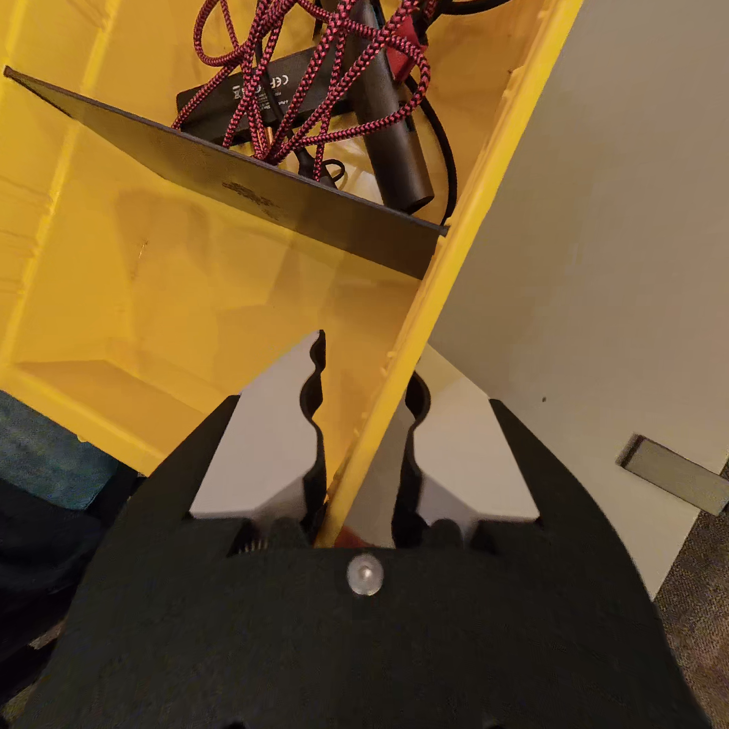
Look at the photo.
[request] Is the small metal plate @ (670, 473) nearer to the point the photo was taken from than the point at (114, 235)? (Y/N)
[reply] Y.
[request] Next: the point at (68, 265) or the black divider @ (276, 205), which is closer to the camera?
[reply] The black divider @ (276, 205).
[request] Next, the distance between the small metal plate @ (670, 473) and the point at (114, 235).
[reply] 33.1cm.
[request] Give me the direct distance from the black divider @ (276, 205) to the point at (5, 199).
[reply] 12.8cm.
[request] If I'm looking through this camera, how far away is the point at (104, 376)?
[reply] 19.3cm.
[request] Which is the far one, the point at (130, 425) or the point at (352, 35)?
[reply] The point at (130, 425).
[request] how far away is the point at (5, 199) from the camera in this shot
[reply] 14.5cm.
